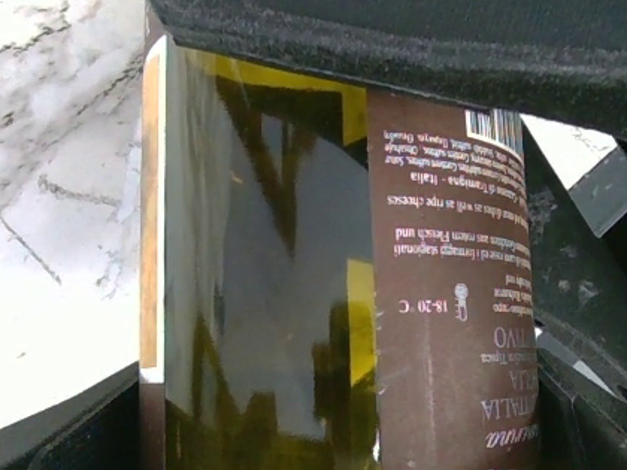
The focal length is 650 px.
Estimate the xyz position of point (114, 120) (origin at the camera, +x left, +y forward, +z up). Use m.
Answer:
(0.064, 0.222, 0.037)

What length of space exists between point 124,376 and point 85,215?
0.11 meters

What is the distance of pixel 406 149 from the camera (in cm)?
9.7

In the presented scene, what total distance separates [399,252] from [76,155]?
15.5cm

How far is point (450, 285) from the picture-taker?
95 mm

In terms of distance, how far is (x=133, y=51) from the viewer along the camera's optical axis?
0.22m

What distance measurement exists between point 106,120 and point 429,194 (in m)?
0.15

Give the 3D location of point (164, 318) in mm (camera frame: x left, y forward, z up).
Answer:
(22, 101, -13)

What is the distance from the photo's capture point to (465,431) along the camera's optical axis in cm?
9.0

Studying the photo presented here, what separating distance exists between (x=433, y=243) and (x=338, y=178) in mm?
17

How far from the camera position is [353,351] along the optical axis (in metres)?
0.09

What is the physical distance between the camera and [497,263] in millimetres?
101

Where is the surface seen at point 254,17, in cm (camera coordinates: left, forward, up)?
(0.7, 8.5, 2.8)

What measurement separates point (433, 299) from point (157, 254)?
44 millimetres

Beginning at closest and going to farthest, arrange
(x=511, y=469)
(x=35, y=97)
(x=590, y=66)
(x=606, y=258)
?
(x=590, y=66), (x=511, y=469), (x=606, y=258), (x=35, y=97)

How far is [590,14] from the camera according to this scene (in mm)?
78

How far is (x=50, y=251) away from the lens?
0.22 m

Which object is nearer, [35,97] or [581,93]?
[581,93]

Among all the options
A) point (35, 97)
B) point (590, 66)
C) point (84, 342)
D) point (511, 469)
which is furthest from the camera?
point (84, 342)

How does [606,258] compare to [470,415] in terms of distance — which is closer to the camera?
[470,415]

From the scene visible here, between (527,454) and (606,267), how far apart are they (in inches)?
3.26

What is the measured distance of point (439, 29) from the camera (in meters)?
0.08

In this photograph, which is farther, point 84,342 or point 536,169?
point 84,342
